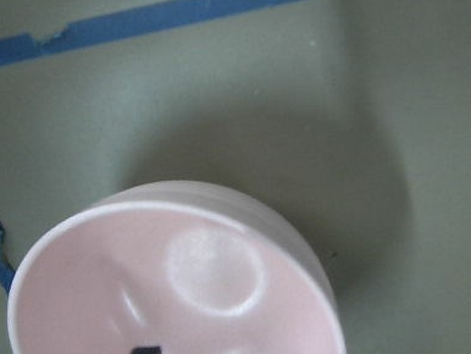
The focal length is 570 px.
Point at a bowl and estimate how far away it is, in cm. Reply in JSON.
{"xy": [188, 267], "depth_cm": 24.7}
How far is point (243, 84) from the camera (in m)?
0.213
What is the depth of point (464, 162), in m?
0.215
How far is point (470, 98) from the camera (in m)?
0.205
